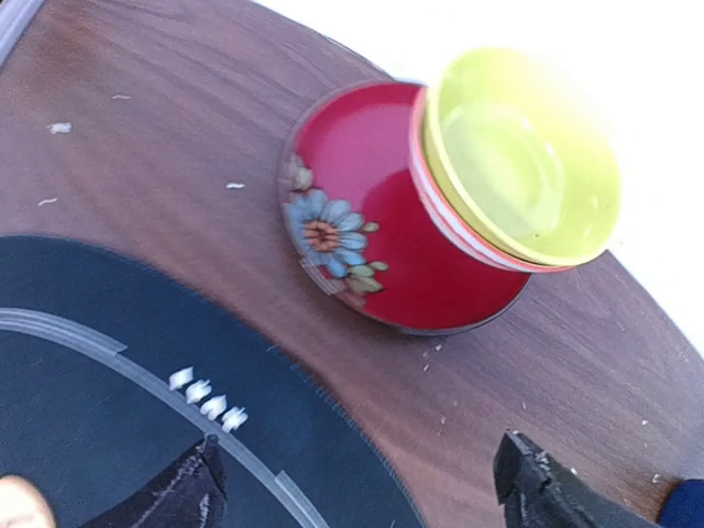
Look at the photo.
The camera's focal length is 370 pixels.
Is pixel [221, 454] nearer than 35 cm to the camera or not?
yes
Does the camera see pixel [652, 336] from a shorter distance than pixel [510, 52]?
no
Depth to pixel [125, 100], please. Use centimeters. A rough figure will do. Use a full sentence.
The distance from the camera to pixel [125, 100] is 20 cm.
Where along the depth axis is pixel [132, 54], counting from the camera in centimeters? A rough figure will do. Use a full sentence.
The distance from the camera to pixel [132, 54] is 21 cm.
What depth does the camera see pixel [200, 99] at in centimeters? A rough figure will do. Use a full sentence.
From where the picture was taken, pixel [200, 99] is about 21 cm away.
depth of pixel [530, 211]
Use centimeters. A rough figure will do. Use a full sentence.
The photo places pixel [530, 211] at a depth of 18 cm.
